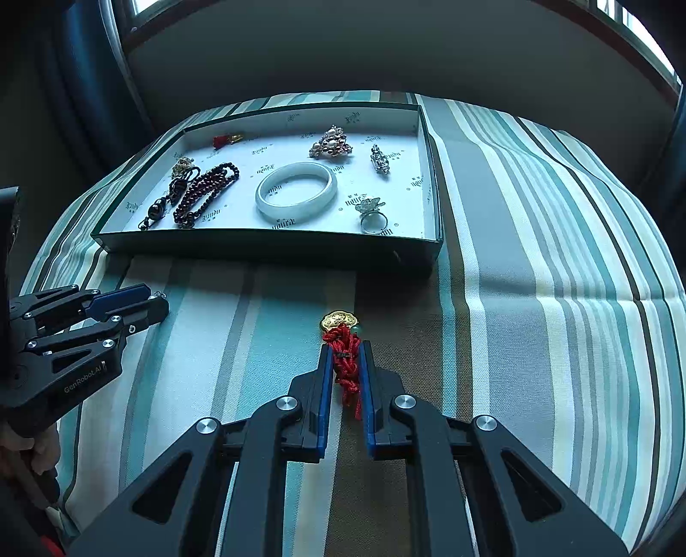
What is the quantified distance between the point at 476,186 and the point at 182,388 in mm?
279

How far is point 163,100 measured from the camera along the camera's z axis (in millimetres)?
579

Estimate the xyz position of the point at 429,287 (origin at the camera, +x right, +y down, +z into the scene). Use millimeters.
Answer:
(51, 0, 153)

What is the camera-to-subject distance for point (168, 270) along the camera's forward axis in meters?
0.179

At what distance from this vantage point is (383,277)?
158mm

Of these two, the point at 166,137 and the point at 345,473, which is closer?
the point at 345,473

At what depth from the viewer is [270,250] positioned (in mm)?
155

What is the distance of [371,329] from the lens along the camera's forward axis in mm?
143

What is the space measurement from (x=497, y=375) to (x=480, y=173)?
7.56 inches

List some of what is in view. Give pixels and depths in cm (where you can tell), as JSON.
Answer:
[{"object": "tray", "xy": [266, 246], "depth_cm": 15.3}, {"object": "red knotted cord charm", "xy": [347, 362]}, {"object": "gold pendant", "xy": [337, 321], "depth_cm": 14.0}, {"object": "silver pin", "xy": [380, 159], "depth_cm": 21.4}, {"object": "pearl cluster brooch", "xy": [331, 146], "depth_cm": 22.3}]

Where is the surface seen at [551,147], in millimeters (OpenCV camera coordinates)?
(346, -236, 291)

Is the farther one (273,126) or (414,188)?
(273,126)

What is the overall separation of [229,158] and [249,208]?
0.380ft

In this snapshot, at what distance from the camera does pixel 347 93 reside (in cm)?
39.3

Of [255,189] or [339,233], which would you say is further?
[255,189]

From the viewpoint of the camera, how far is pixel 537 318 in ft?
0.441

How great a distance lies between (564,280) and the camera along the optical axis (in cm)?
14.5

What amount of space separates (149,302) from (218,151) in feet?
0.762
